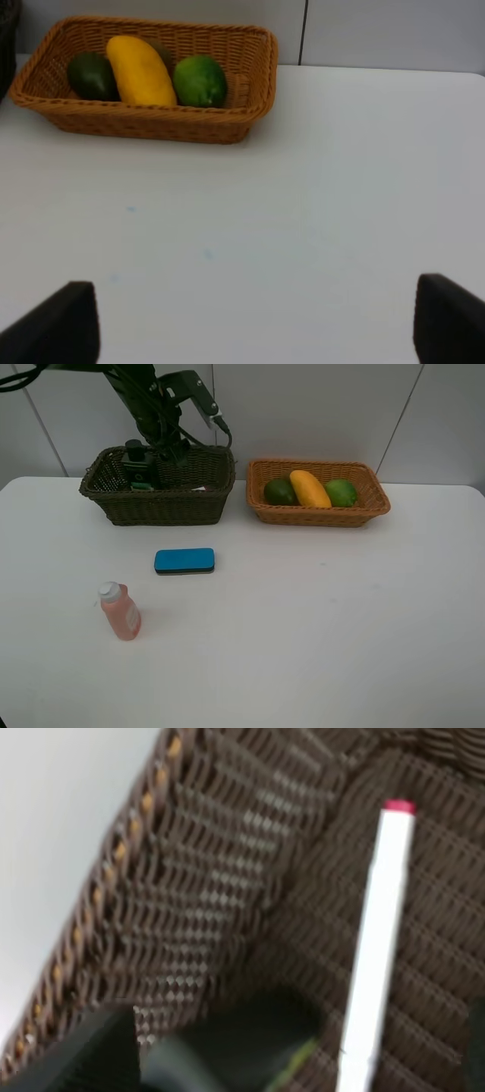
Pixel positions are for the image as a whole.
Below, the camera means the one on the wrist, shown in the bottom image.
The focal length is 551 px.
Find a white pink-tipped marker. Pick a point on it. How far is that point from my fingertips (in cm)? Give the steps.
Where the fingertips would meet: pixel (298, 1018), depth ≈ 12.4 cm
White pink-tipped marker: pixel (376, 945), depth ≈ 25.0 cm
Forward = object depth - fingertip depth = 25.0 - 12.4 = 12.6 cm
Right of the fingertips ≈ 3.9 cm
Down from the fingertips ≈ -0.2 cm
Total distance = √(forward² + right² + down²) = √(12.6² + 3.9² + (-0.2)²) = 13.2 cm
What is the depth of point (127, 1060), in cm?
11.5
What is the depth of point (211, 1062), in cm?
19.2
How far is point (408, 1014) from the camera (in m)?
0.259
